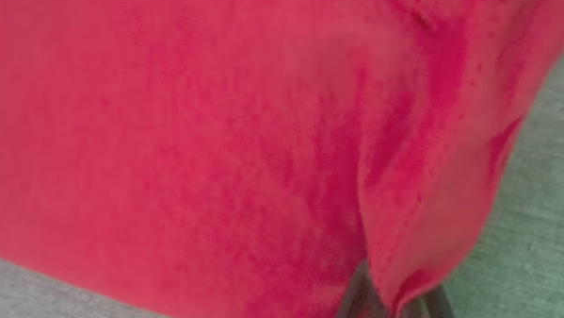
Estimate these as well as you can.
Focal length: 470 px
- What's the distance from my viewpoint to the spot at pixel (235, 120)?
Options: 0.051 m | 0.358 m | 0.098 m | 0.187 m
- 0.098 m
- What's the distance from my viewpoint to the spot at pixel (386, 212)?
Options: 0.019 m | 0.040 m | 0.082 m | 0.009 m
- 0.082 m
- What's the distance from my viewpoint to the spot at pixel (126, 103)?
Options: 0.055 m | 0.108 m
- 0.108 m
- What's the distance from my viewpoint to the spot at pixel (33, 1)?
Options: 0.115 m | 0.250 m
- 0.115 m
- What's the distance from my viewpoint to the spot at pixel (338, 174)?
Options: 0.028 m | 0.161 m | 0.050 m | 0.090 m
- 0.090 m
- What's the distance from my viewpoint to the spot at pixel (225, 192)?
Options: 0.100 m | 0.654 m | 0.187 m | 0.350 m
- 0.100 m
